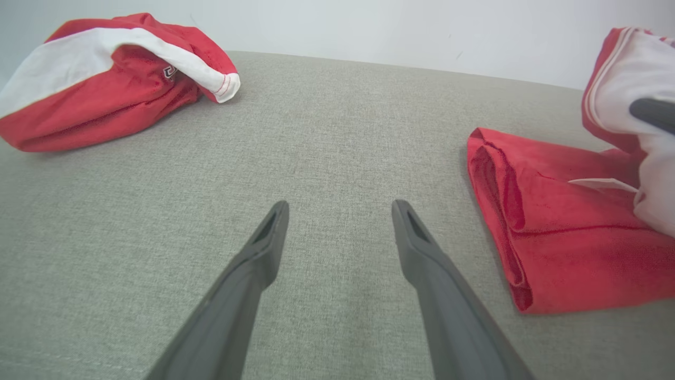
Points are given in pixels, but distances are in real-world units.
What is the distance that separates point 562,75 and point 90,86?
0.860 meters

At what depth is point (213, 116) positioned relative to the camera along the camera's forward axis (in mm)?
253

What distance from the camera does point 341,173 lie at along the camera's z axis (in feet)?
0.687

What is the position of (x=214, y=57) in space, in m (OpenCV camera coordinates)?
(-0.132, -0.157, 0.271)

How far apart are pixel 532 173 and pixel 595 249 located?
62mm

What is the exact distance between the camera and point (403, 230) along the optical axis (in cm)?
9.4

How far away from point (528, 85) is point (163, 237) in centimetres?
50.4

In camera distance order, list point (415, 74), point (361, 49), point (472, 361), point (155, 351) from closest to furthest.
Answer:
point (472, 361) < point (155, 351) < point (415, 74) < point (361, 49)

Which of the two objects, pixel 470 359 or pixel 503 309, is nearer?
pixel 470 359

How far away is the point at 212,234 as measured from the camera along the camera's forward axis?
0.567 feet

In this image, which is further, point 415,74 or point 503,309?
point 415,74

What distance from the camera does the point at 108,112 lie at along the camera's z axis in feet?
0.691

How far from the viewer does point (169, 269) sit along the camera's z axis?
0.158m

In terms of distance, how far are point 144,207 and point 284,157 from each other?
11.0cm

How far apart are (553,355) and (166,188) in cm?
27.9

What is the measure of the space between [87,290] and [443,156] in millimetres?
276

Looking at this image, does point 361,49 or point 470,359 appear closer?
point 470,359

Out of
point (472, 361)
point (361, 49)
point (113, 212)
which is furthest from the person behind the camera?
point (361, 49)

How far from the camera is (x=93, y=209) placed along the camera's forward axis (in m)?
0.179

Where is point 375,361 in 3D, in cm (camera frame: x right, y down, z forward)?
(2.1, 8.6, 13.5)

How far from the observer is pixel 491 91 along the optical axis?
1.115 ft

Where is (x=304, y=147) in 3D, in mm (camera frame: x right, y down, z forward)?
(-28, -49, 227)

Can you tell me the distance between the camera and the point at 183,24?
550 mm
